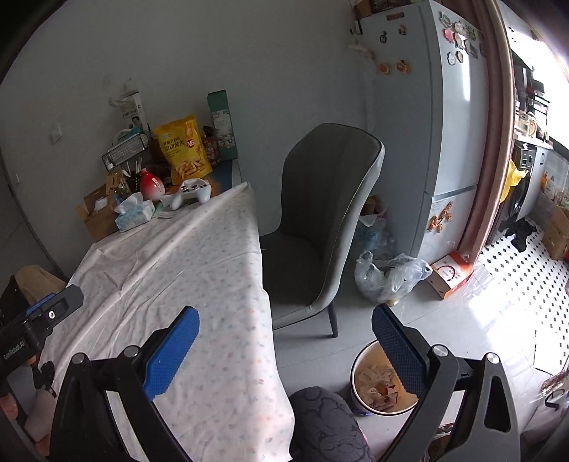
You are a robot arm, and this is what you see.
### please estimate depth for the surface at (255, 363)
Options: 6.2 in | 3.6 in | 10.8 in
10.8 in

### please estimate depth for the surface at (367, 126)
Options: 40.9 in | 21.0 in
40.9 in

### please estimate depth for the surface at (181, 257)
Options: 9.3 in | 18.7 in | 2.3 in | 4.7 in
18.7 in

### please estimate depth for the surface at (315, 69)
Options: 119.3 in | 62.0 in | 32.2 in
32.2 in

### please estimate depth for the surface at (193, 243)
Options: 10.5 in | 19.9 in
19.9 in

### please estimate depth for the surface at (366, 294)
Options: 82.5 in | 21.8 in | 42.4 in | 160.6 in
42.4 in

